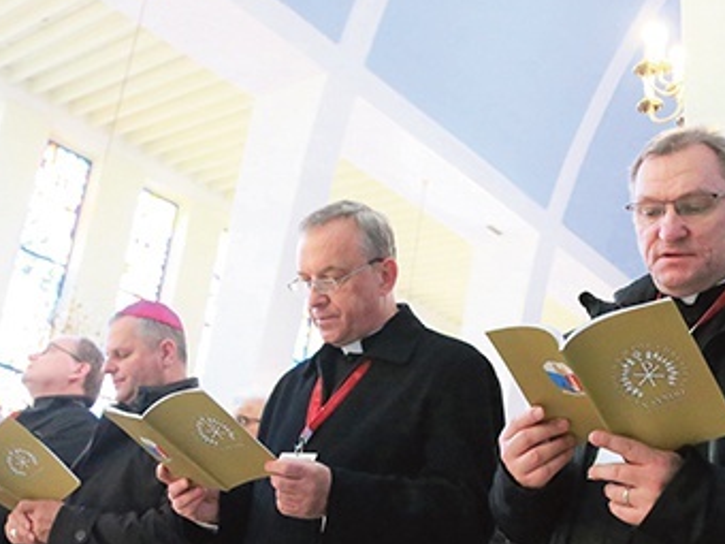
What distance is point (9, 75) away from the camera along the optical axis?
13.2 m

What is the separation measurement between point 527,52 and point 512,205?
1.53 meters

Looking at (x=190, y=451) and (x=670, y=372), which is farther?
(x=190, y=451)

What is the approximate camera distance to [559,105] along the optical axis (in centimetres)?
1034

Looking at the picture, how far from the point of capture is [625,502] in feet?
5.23

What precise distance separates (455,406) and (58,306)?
468 inches

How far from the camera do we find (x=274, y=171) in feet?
26.5

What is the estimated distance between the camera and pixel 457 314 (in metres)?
19.8

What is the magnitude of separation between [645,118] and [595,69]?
3.81 ft

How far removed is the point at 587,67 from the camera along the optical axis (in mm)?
10282

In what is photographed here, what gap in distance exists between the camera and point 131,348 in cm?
330

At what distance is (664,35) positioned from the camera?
18.7 ft

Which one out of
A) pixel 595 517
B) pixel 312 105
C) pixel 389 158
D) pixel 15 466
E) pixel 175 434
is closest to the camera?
pixel 595 517

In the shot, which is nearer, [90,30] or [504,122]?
[504,122]

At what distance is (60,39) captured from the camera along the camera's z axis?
12.3 metres

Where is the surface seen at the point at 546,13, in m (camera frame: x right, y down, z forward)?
(1.69, -2.36, 9.61)

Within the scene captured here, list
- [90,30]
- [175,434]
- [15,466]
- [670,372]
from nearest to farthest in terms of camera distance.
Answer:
1. [670,372]
2. [175,434]
3. [15,466]
4. [90,30]

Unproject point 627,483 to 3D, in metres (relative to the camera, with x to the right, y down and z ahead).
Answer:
(0.41, 0.32, 1.59)

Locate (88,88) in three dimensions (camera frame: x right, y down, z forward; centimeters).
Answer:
(-343, -230, 1342)

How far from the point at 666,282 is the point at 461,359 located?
711mm

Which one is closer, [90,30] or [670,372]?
[670,372]

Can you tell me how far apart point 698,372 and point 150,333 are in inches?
87.4

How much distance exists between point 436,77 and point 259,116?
1671 mm
